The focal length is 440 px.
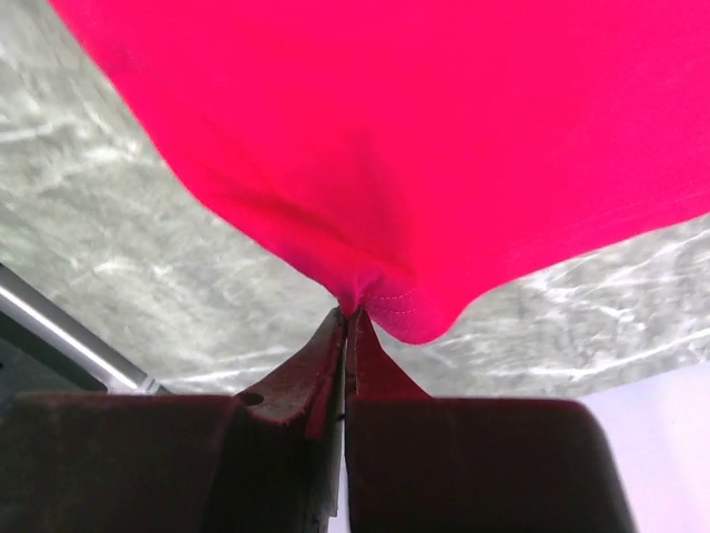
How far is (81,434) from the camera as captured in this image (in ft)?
0.105

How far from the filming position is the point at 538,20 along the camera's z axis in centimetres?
12.1

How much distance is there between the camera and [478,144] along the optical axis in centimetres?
14.8

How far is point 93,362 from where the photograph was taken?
202mm

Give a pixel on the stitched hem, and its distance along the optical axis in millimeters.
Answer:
[392,304], 192 millimeters

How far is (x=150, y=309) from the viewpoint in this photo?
0.604 ft

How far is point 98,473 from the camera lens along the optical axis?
0.030 m

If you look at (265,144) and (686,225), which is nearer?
(265,144)

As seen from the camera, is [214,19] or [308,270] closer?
[214,19]

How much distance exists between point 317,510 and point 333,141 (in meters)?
0.105

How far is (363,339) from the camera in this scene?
4.38 inches

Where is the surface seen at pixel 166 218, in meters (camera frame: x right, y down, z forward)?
(-0.070, -0.016, 0.155)

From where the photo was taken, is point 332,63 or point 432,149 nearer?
point 332,63

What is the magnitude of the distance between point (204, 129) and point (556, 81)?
10.9 cm

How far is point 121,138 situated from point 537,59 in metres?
0.128

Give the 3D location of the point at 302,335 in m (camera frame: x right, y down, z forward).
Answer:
(-0.029, 0.034, 0.209)

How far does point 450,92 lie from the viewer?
134 mm

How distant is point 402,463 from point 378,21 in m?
0.118
